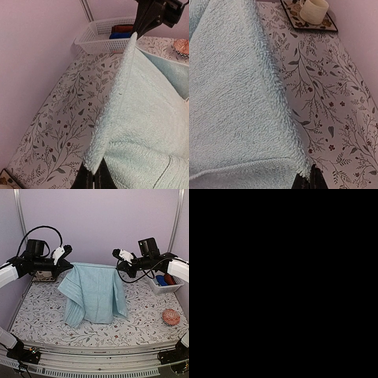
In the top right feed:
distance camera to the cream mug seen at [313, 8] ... 54cm
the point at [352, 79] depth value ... 52cm
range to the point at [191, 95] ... 14cm
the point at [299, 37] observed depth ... 55cm
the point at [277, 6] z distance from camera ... 62cm
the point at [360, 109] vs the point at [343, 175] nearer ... the point at [343, 175]
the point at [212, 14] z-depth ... 14cm
